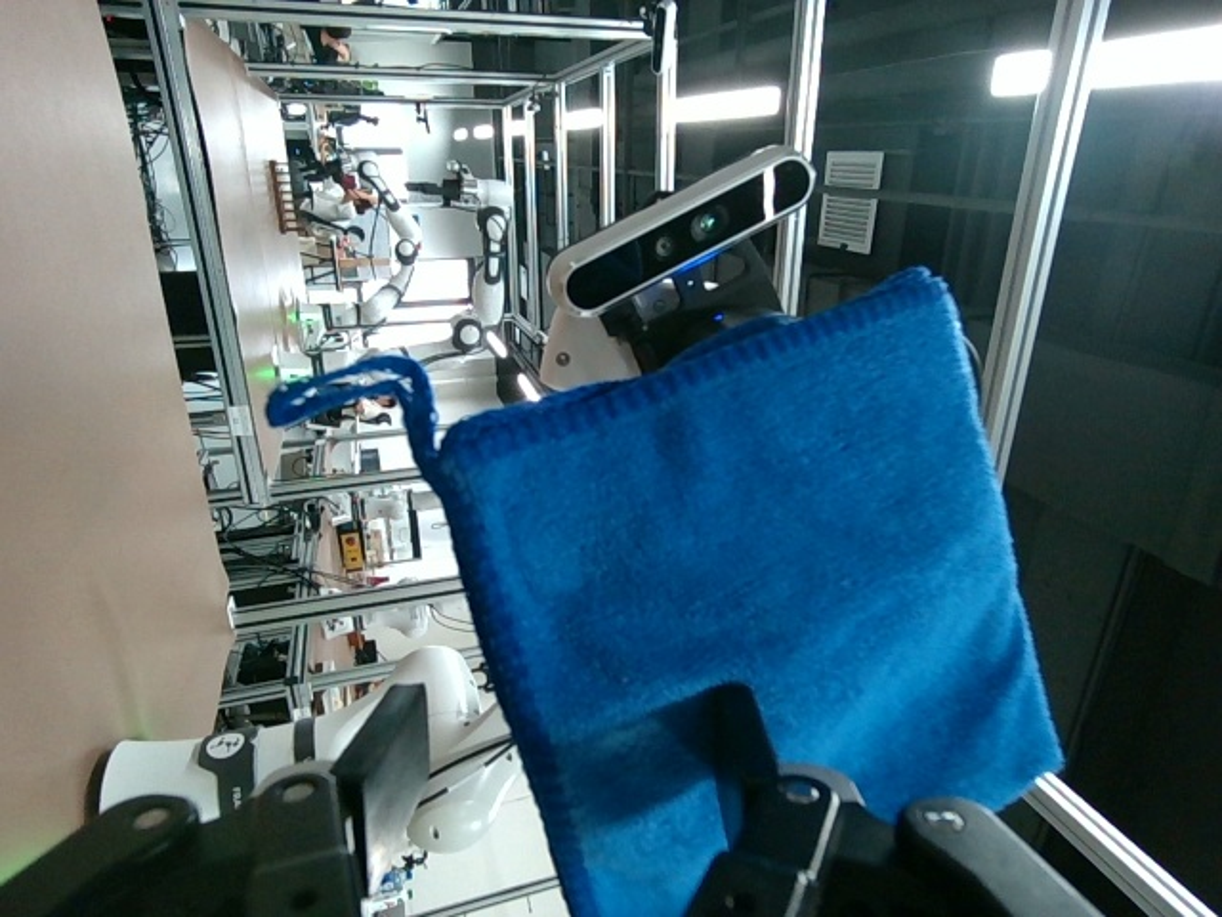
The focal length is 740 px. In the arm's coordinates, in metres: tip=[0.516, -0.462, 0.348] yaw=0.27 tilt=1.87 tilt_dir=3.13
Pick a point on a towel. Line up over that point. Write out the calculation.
Towel: pixel (764, 574)
Where the gripper would land: left of the image
Offset right in the image ≈ 0.013 m
Offset up in the image ≈ -0.043 m
Image right, in the arm's axes = (cos(yaw), sin(yaw)) = (cos(0.27), sin(0.27)) = (0.964, 0.267)
Image up, in the arm's axes = (-sin(yaw), cos(yaw)) = (-0.267, 0.964)
Move = offset right × image right + offset up × image up = 0.013 × (0.964, 0.267) + (-0.043) × (-0.267, 0.964) = (0.024, -0.038) m
Goal = tip + move = (0.516, -0.462) + (0.024, -0.038) = (0.540, -0.500) m
Distance to move = √(0.024² + (-0.038)²) = 0.045 m
Already lined up (within 0.02 m)? 0.045 ≥ 0.02, so no
